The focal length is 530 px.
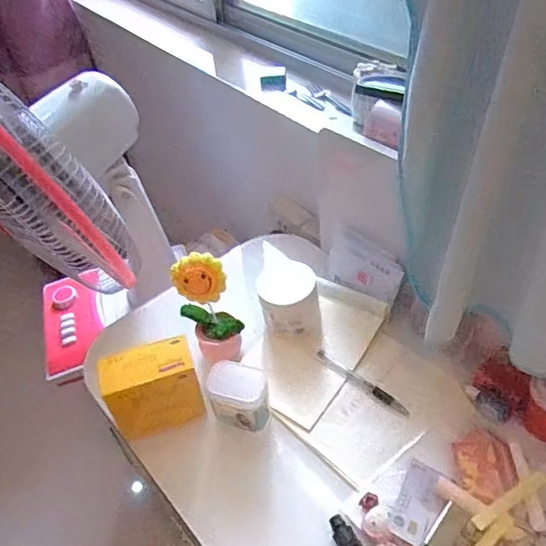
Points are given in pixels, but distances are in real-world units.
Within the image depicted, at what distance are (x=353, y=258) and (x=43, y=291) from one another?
22.14 inches

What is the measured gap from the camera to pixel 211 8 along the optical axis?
1.08 meters

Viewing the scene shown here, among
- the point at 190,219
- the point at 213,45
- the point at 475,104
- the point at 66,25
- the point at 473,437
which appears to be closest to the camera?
the point at 475,104

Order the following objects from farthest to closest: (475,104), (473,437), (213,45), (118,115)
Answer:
(213,45) > (118,115) > (473,437) > (475,104)

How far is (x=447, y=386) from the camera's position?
62.7 cm

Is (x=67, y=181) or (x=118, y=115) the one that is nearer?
(x=67, y=181)

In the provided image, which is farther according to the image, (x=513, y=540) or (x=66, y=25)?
(x=66, y=25)

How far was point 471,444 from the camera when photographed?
56.6 centimetres

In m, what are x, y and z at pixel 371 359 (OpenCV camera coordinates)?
(0.124, 0.110, 0.666)

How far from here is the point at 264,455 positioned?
23.35 inches

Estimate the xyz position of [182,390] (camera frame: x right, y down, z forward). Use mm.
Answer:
(-101, 132, 588)

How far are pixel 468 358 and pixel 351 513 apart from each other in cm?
23.3

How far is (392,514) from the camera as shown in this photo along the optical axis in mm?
521

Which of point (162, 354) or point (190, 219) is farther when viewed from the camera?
point (190, 219)

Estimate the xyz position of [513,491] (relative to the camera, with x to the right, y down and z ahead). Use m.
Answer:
(0.239, 0.217, 0.521)

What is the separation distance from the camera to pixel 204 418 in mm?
621

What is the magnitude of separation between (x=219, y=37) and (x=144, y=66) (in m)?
0.17

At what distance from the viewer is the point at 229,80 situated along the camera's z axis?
3.721 ft

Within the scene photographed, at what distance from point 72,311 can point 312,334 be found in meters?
0.47

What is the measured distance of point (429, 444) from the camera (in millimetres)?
578

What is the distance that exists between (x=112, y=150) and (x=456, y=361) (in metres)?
0.56

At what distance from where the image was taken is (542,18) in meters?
0.37

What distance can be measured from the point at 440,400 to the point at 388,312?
0.14m
